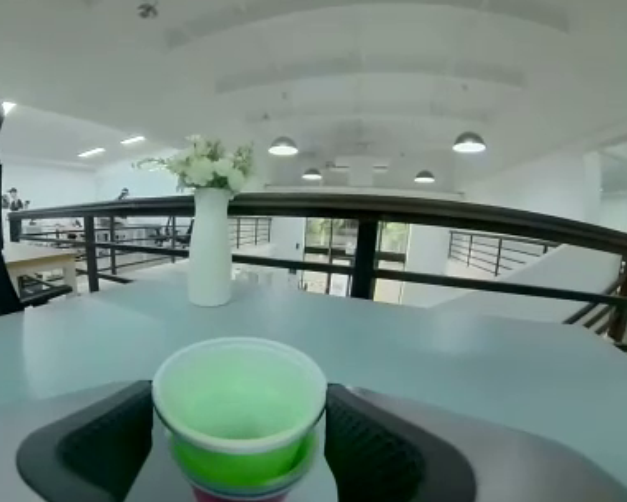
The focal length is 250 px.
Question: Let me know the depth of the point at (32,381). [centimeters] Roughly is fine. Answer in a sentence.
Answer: Along the camera's viewing axis, the point at (32,381) is 14 centimeters out.

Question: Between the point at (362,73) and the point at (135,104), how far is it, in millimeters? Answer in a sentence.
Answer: The direct distance between the point at (135,104) and the point at (362,73) works out to 3715 millimeters.

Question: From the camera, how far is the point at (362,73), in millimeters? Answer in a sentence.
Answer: From the viewpoint of this photo, the point at (362,73) is 3967 millimeters away.

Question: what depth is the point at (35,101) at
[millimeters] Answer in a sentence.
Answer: Relative to the camera, the point at (35,101) sits at a depth of 1330 millimeters.

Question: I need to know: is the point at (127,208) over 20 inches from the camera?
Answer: Yes

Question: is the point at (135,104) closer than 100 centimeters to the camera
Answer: No

